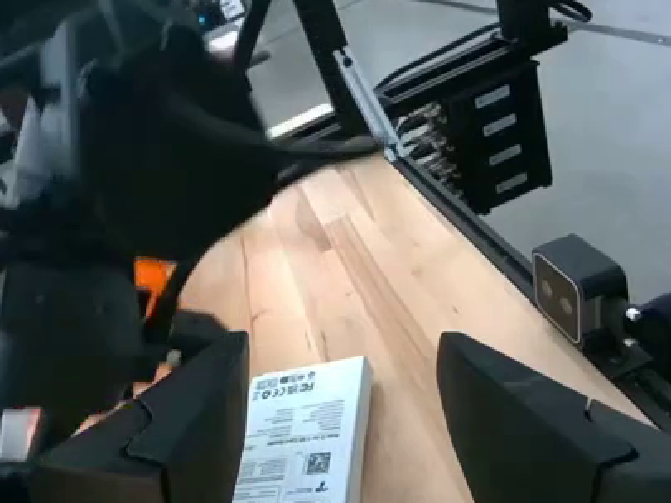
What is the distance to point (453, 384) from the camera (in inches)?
3.90

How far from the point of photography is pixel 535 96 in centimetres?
69.3

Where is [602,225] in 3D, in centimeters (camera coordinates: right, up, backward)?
(73.9, 7.1, -154.6)

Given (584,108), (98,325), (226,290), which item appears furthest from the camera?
(584,108)

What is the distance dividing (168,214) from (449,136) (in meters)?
0.592

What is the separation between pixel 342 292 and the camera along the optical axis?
1.428ft

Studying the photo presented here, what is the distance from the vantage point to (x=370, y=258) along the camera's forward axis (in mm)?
459

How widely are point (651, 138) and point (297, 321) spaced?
5.849 ft

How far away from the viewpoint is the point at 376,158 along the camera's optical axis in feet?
2.014

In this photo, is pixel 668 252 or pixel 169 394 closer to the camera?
pixel 169 394

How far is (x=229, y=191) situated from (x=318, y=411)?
19.0 centimetres

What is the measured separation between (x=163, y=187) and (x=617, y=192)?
5.705ft

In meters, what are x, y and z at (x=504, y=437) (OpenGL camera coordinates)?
(0.025, -0.027, -0.080)

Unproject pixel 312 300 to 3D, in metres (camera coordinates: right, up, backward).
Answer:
(-0.020, -0.040, -0.438)

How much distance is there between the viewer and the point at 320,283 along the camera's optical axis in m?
0.454

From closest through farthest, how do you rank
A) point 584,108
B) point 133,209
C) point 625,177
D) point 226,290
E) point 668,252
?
point 133,209
point 226,290
point 668,252
point 625,177
point 584,108

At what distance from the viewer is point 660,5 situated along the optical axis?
258.5 centimetres

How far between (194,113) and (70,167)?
0.038 metres

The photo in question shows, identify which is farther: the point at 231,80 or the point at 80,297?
the point at 80,297

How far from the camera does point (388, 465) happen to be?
29.3 cm

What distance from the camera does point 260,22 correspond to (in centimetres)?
58.1
